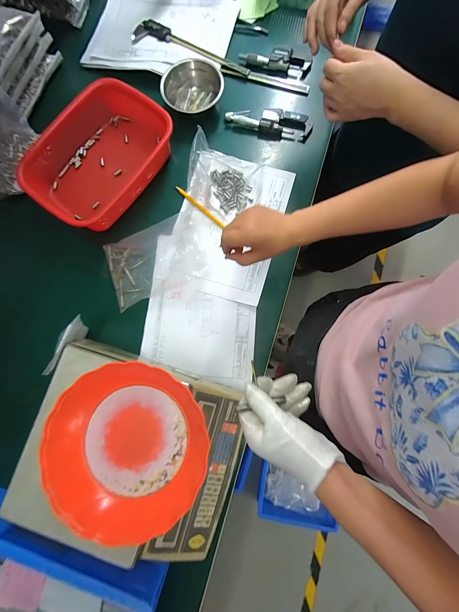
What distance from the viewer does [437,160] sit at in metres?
0.313

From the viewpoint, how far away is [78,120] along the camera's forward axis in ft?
1.844

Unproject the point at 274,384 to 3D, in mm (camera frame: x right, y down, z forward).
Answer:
(50, 88, 311)

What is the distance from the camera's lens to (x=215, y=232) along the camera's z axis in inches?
22.01

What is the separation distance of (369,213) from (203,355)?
355mm

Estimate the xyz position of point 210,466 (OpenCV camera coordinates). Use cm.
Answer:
(-2.9, 25.2, 43.4)

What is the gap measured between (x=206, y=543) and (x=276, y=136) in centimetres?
74.7

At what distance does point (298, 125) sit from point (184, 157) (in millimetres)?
252

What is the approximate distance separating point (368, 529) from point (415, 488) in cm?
6.6

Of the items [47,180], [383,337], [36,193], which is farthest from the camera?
[47,180]

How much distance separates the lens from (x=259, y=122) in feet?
1.884

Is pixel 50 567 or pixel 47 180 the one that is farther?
pixel 47 180

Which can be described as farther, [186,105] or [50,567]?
[186,105]

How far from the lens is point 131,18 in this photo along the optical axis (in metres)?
0.609

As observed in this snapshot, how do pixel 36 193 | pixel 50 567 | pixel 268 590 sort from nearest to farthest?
pixel 50 567, pixel 36 193, pixel 268 590

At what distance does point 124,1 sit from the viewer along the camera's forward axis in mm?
620

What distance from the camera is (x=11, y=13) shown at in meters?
0.519

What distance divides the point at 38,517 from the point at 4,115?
2.257 ft

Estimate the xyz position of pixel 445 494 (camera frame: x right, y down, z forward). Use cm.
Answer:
(14.2, 12.3, 18.1)

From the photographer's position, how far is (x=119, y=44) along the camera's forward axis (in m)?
0.600

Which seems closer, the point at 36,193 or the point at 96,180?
the point at 36,193

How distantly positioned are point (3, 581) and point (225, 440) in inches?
15.85

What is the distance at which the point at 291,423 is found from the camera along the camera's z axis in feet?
0.886
